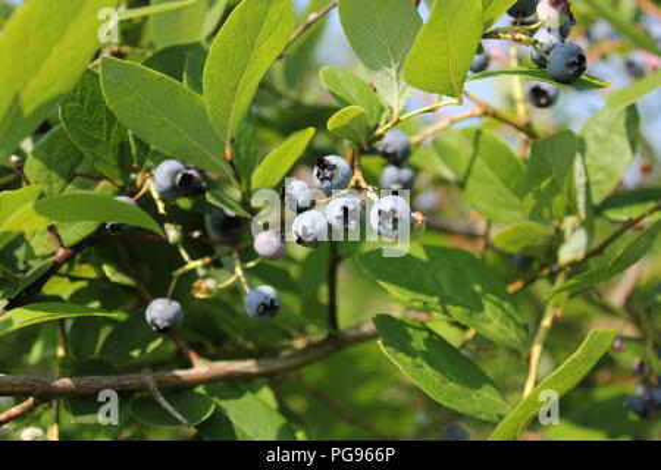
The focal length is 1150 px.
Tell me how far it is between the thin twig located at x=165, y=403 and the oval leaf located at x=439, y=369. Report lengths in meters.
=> 0.089 meters
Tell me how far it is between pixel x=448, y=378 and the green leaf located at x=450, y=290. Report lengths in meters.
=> 0.040 meters
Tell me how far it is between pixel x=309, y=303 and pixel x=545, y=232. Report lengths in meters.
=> 0.101 meters
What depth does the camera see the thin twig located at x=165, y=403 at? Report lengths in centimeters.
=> 36.9 centimeters
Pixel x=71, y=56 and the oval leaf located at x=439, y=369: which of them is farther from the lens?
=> the oval leaf located at x=439, y=369
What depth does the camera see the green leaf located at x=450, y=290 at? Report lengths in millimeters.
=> 402 millimeters
